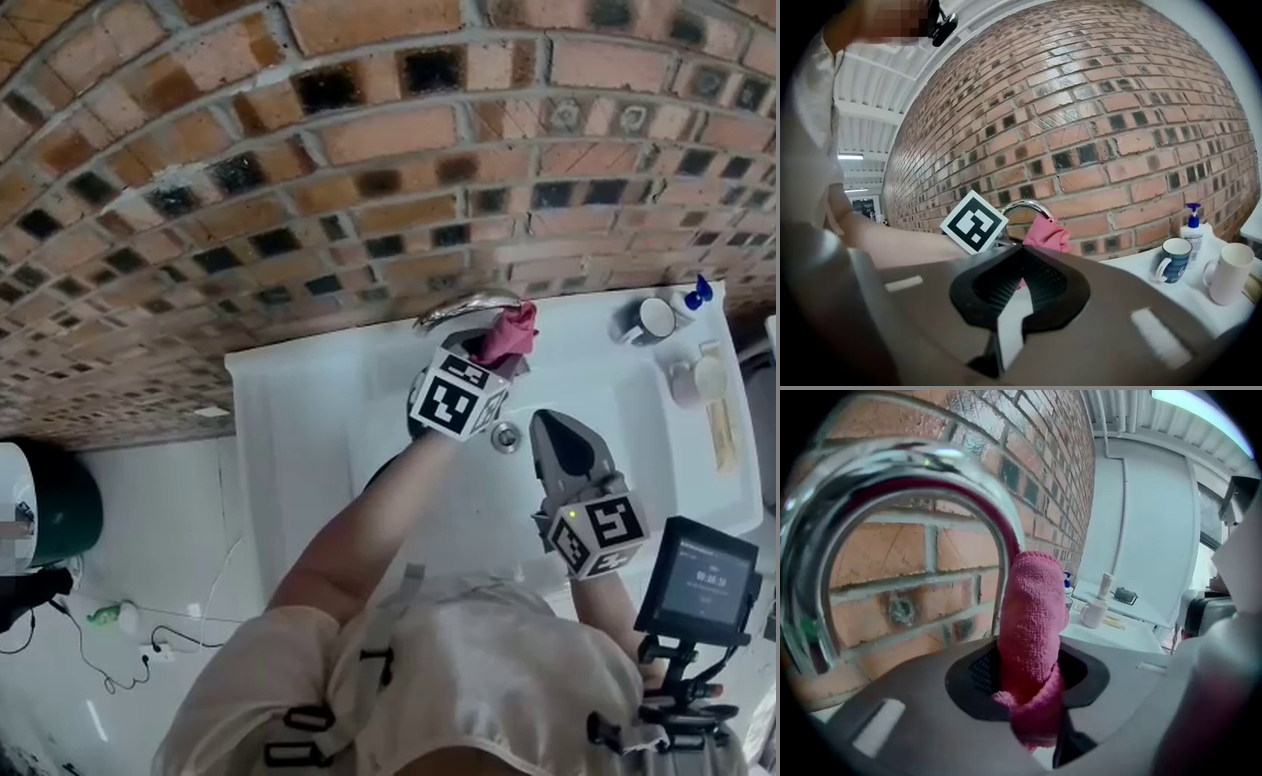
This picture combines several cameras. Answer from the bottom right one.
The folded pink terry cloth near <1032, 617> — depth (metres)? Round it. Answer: 0.06 metres
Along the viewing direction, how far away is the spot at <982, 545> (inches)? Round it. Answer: 6 inches
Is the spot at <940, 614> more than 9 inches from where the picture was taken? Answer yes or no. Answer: no
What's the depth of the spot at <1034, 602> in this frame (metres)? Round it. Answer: 0.06 metres
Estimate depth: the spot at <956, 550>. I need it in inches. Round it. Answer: 5 inches
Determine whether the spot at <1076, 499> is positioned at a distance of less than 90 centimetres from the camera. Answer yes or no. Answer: yes
